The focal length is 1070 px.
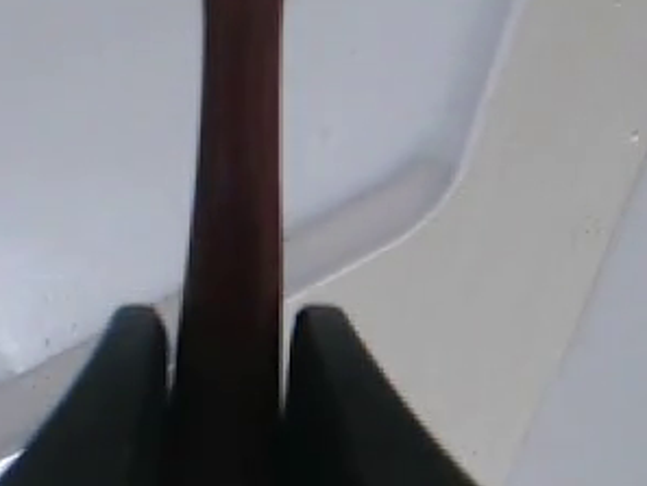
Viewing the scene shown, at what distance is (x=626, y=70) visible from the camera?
45.9 cm

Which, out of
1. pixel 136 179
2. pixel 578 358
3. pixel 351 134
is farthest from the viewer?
pixel 578 358

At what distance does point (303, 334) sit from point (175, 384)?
0.014 metres

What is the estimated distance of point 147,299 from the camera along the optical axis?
1.075 ft

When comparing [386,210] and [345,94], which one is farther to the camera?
[386,210]

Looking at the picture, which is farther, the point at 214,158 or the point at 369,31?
the point at 369,31

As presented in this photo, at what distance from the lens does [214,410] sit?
103mm

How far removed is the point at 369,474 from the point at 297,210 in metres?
0.266

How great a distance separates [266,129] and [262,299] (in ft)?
0.055

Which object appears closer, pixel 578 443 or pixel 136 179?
pixel 136 179

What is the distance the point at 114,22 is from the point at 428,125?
15.8cm

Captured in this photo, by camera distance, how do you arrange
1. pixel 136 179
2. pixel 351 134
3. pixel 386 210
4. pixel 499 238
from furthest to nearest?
pixel 499 238 → pixel 386 210 → pixel 351 134 → pixel 136 179

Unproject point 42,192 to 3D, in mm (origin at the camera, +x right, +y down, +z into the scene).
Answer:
(-69, -12, 261)

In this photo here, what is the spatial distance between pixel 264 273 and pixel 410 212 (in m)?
0.292

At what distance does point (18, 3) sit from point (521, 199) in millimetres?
304

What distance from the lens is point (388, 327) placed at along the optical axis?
1.562ft

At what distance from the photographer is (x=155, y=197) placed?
29.4 cm

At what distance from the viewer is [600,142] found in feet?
1.619

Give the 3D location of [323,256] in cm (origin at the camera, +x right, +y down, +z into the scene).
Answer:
(0.0, 0.4, 37.6)

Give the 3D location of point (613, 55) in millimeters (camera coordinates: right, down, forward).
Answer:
(116, -76, 439)

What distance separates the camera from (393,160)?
14.65 inches

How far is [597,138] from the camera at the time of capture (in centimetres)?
48.9

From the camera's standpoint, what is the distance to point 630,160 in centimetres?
53.7
